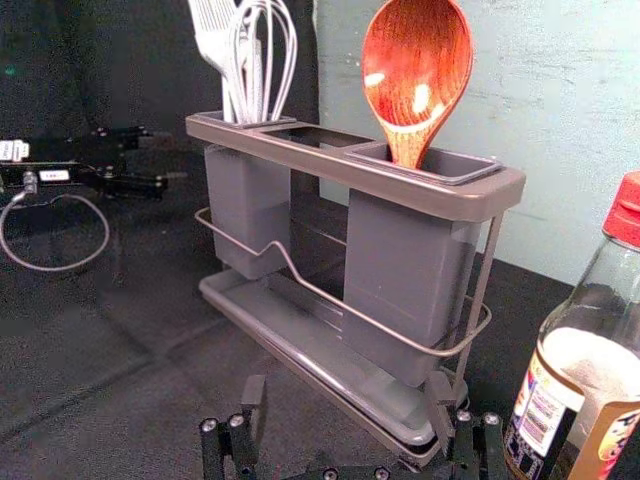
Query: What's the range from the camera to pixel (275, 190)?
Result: Its depth is about 0.297 meters.
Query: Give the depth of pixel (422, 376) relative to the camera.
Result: 0.217 meters or so.
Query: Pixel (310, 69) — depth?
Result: Close to 0.887 meters.
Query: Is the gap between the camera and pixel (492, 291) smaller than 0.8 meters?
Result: yep
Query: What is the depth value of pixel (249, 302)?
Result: About 0.347 meters from the camera.
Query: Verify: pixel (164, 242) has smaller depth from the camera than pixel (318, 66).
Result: yep
